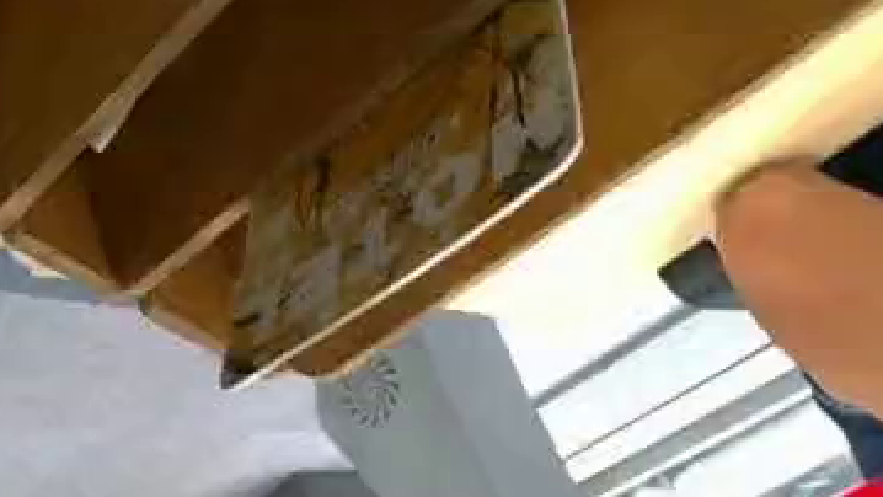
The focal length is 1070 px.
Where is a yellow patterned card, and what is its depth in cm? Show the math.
Pixel: (407, 173)
Opposite edges: (231, 323), (571, 55)
Apparent size = √((571 - 231)² + (323 - 55)²) = 433 px
True size ≈ 5.4 cm
Depth = focal length × true size / apparent size = 1070 × 5.4 / 433 = 13.3 cm
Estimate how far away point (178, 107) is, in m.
0.166
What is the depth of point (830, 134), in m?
0.535
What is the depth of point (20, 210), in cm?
15.7
